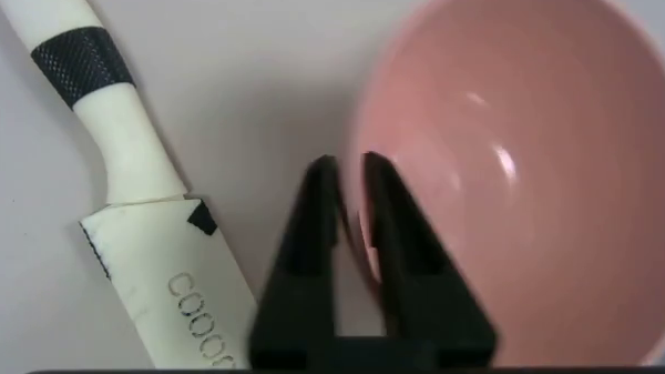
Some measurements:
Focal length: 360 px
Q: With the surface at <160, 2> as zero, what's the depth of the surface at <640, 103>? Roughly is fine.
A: -4 centimetres
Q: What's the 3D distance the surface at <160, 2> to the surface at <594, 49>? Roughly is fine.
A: 19 centimetres
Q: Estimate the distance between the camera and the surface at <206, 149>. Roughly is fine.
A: 17 centimetres
